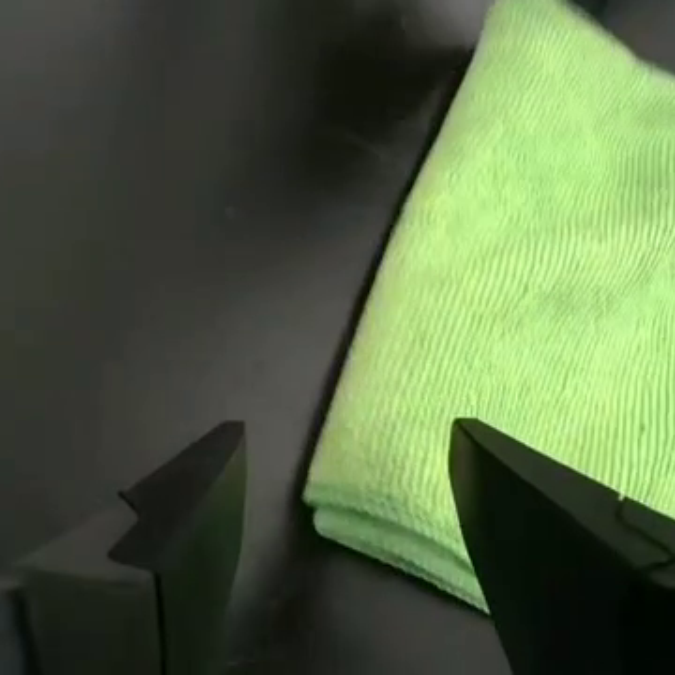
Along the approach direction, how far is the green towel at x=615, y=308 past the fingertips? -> 2.8 inches
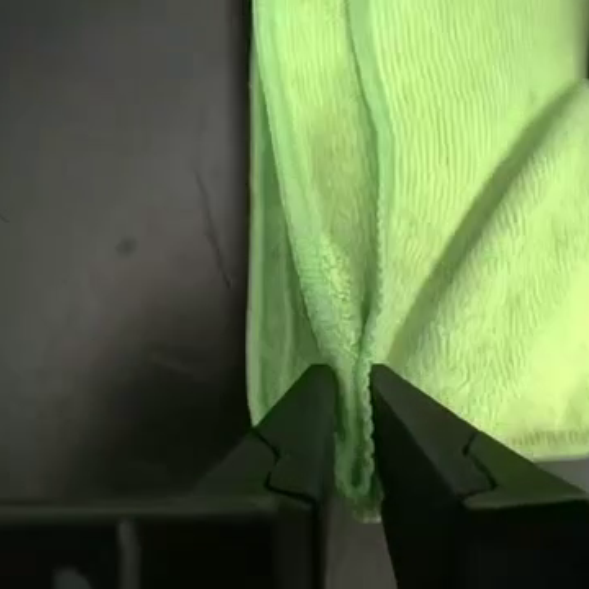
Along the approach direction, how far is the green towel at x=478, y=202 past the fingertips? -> 3.3 inches
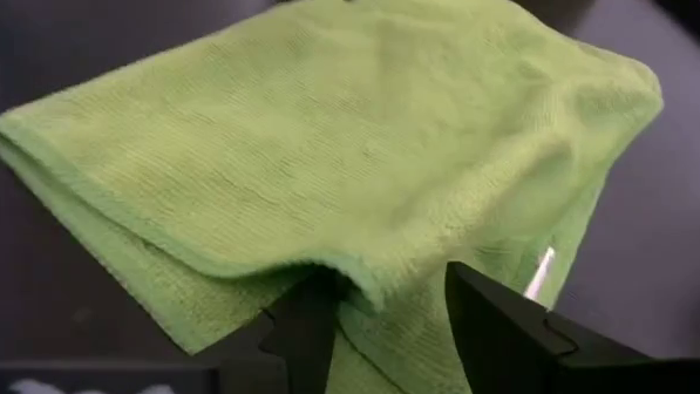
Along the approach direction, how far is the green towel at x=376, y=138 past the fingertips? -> 2.8 inches
